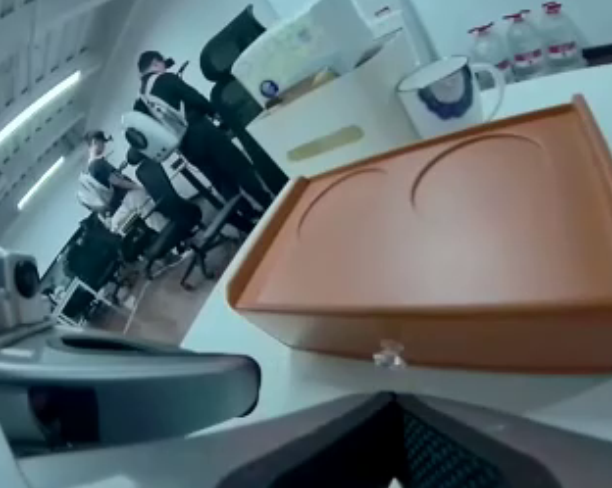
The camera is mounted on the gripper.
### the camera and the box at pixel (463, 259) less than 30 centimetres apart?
Yes

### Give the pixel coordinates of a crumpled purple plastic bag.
Crumpled purple plastic bag not found

